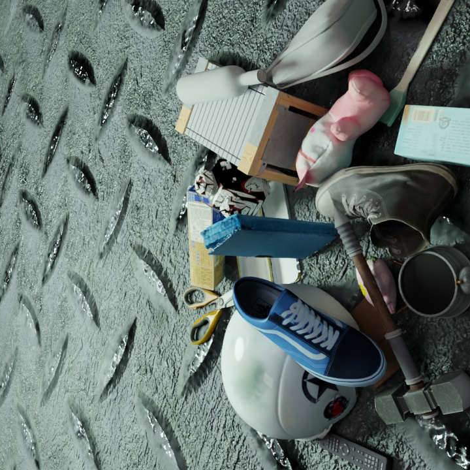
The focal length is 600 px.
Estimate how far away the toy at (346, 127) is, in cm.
95.8
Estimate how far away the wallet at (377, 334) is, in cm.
92.7
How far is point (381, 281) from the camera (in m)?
0.878
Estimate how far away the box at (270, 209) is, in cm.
111.5
